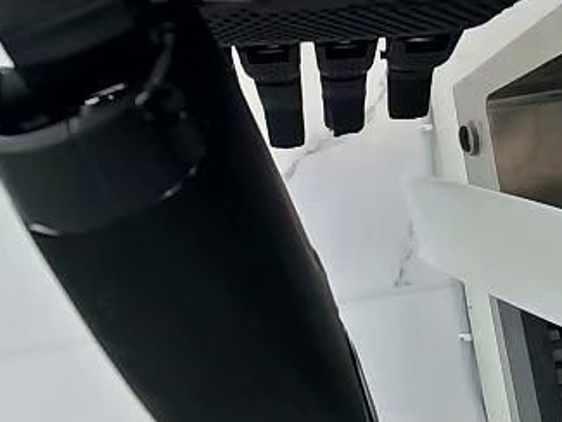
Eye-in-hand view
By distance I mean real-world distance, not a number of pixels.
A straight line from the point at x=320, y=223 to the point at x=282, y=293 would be 46 centimeters long.
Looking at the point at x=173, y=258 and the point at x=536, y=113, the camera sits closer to the point at x=173, y=258.
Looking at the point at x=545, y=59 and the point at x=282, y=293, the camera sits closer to the point at x=282, y=293.
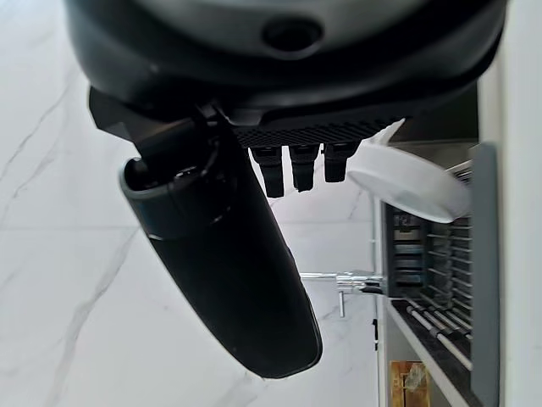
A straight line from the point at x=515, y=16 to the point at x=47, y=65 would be 105 centimeters long.
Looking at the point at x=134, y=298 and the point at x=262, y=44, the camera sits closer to the point at x=262, y=44.
